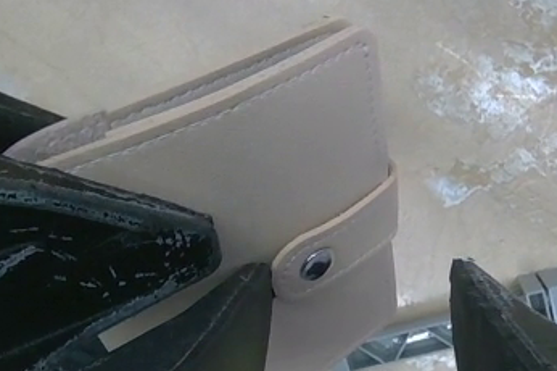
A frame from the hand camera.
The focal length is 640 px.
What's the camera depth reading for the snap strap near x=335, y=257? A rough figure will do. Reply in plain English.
The estimated depth of the snap strap near x=335, y=257 from the camera is 0.15 m.

